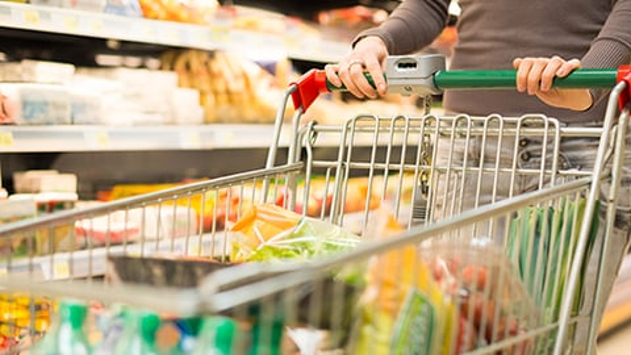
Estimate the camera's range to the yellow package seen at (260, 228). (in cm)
171 cm
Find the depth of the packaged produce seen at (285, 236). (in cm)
169 cm
